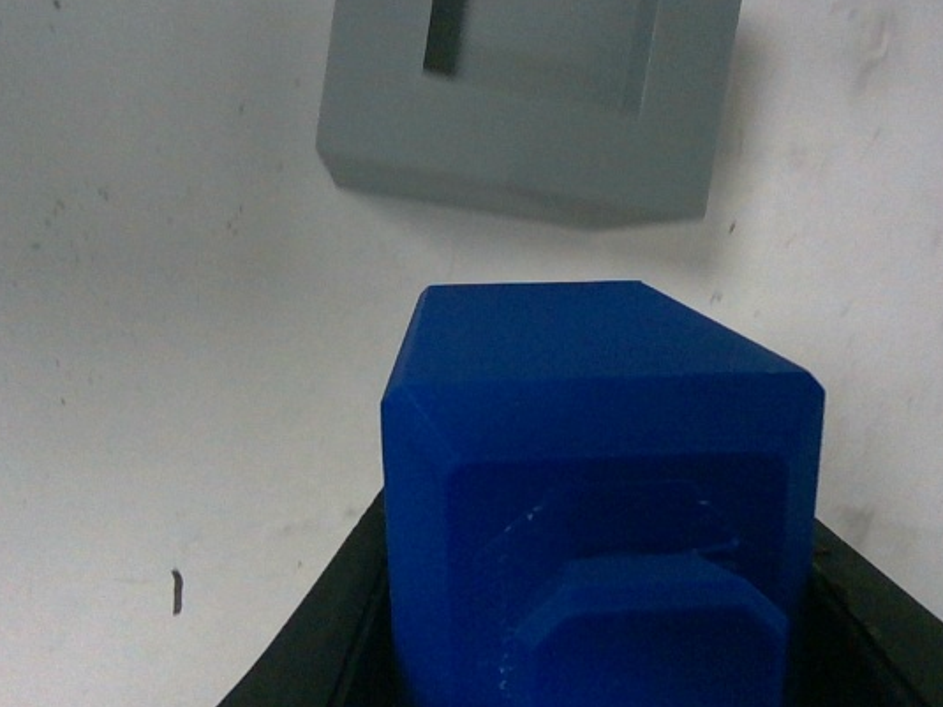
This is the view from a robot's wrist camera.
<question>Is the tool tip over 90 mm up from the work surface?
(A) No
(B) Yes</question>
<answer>B</answer>
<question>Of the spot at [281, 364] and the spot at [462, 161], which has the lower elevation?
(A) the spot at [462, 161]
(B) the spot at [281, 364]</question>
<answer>B</answer>
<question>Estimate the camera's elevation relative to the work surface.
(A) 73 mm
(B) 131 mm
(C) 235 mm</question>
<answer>C</answer>
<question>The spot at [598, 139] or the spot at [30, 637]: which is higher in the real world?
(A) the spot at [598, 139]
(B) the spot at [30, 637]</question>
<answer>A</answer>
